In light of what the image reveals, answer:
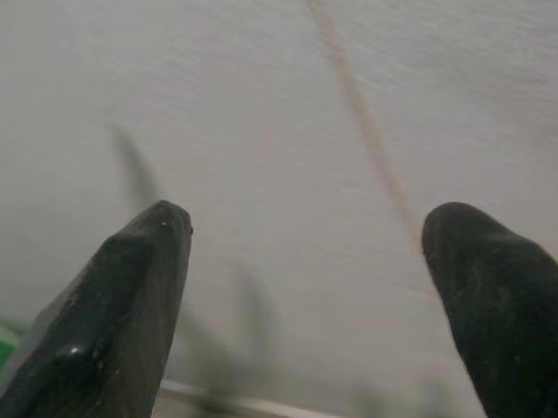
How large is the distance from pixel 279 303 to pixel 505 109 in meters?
0.290

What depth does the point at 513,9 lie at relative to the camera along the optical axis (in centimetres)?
15.3

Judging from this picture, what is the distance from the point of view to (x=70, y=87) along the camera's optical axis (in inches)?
10.22

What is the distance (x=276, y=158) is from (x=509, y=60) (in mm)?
131

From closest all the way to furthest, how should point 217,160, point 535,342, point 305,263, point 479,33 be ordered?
point 535,342, point 479,33, point 217,160, point 305,263

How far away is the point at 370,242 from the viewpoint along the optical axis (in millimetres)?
288

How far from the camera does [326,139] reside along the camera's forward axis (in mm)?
229

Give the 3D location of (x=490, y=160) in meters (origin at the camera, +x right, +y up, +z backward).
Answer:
(0.106, 0.024, -0.206)

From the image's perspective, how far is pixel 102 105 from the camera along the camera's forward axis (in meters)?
0.264

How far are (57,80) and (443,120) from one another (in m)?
0.232

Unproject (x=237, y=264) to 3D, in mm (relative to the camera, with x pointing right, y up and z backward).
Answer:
(-39, -51, -381)

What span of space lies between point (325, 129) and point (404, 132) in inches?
1.62

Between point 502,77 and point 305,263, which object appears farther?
point 305,263

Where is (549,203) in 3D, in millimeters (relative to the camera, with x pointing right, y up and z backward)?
(141, 3, -215)

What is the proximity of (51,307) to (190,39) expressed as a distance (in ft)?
0.573

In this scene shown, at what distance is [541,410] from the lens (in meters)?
0.062

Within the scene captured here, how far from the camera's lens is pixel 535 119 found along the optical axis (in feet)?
0.601

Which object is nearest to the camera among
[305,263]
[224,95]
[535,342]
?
[535,342]

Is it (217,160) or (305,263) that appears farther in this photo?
(305,263)

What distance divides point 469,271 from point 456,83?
128 mm

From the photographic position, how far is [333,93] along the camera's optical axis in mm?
204

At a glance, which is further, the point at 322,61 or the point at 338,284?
the point at 338,284

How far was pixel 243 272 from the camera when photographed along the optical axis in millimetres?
390
